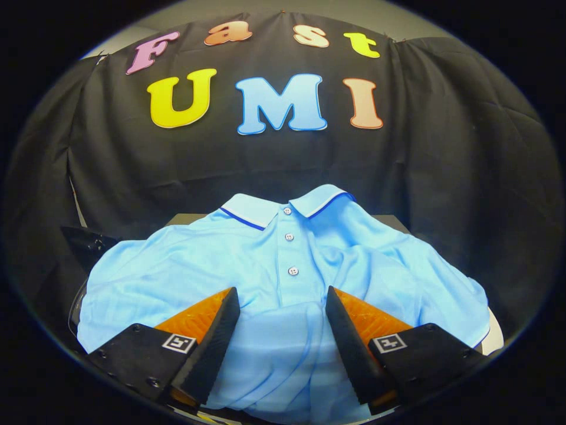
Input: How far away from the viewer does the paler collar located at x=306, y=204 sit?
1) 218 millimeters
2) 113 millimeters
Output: 1
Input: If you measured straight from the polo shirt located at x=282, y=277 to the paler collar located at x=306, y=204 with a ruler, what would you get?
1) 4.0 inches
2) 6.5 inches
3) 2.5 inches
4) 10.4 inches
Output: 1
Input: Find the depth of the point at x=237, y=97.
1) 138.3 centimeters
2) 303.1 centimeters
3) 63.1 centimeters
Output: 3
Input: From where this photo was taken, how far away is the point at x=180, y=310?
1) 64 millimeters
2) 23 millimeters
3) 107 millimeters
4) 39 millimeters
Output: 3
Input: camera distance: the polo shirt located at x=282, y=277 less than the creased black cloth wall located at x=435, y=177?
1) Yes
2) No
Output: 1
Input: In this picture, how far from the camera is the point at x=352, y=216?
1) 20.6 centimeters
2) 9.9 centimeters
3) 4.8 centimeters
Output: 1
